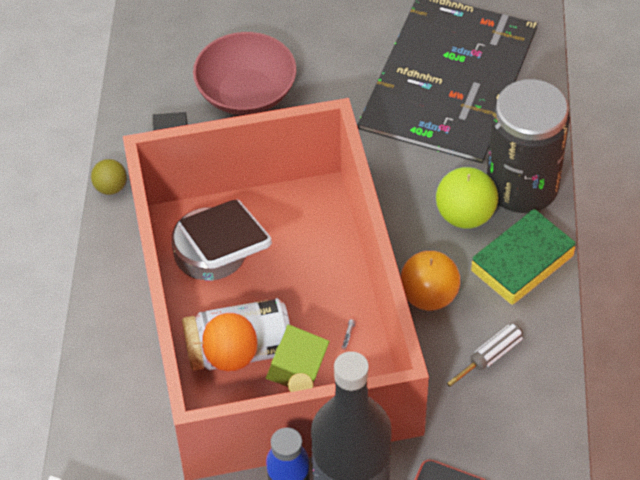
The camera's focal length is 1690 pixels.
Along the viewing direction, how far away is the screwdriver at 492,350? Tell me briefly.
185 centimeters or so.
Which one is less deep in the scene, the phone at 224,233 or the bottle at 351,428? Tell me briefly.
The closer one is the bottle.
From this vantage point, how far off is the block at 297,356? Tell me briefly.
Approximately 177 centimeters.
how far between the screwdriver at 492,350 and the bottle at 351,428
Tell me briefly.
About 33 centimeters.
